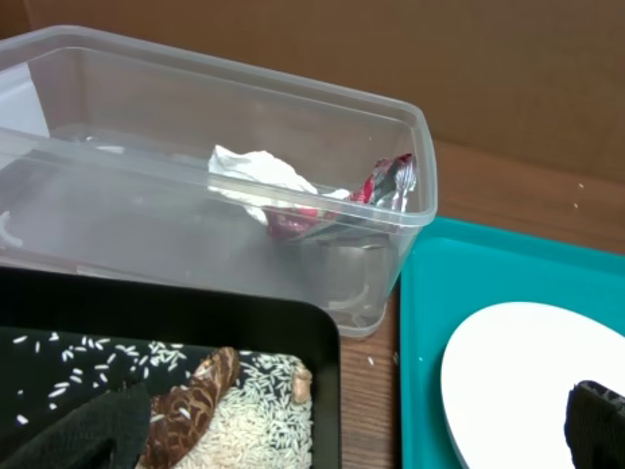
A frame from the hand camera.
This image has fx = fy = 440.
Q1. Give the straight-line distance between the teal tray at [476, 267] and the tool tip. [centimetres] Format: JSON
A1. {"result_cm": 31.7}

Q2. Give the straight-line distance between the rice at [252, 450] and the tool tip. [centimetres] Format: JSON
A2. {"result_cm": 15.9}

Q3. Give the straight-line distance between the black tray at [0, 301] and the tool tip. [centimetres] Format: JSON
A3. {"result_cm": 24.7}

